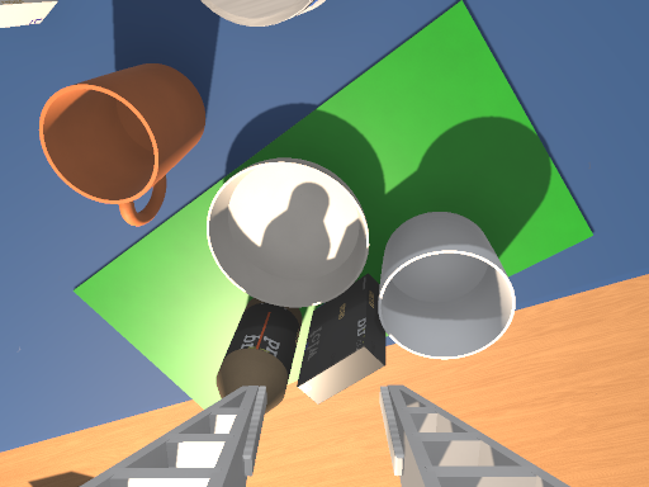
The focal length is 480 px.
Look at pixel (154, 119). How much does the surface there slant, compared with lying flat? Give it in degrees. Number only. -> 90
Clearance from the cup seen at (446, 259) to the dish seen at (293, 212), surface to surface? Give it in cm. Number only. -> 1.4
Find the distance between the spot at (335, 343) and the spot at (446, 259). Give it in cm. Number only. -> 11.8
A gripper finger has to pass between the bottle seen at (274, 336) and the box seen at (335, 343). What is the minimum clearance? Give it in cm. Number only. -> 1.2
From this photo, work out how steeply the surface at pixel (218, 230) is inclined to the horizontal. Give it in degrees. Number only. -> 76
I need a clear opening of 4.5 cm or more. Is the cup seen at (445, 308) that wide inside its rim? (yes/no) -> Yes
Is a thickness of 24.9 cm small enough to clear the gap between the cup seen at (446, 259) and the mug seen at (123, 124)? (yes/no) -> No
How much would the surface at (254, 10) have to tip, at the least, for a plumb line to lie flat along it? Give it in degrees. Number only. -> 90
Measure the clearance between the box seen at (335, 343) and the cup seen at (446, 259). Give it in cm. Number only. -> 0.6
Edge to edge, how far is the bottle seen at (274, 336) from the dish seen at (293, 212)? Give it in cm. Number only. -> 1.1
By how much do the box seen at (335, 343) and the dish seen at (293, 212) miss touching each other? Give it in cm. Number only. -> 1.2
